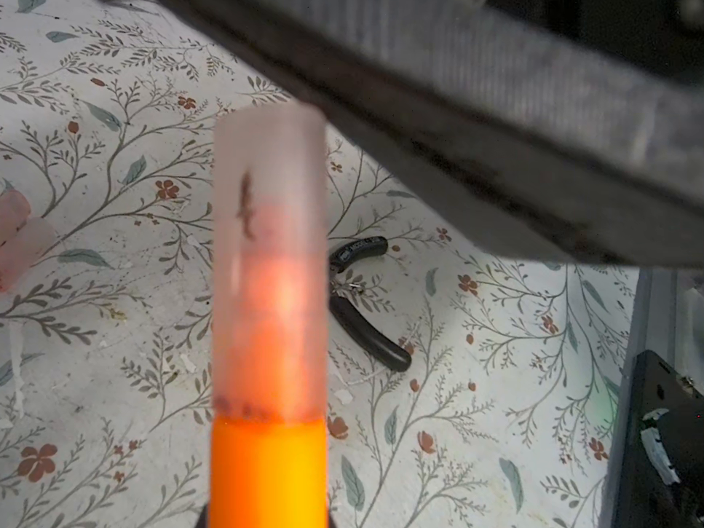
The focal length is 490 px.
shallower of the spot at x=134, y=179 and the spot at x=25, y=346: The spot at x=25, y=346.
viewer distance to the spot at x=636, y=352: 47.3 cm.
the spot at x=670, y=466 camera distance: 37.0 cm.
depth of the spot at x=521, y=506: 30.3 cm.
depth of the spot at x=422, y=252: 39.3 cm.
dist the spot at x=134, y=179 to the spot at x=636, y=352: 43.2 cm.
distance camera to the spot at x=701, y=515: 36.5 cm.
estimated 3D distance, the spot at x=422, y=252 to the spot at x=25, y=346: 28.0 cm.
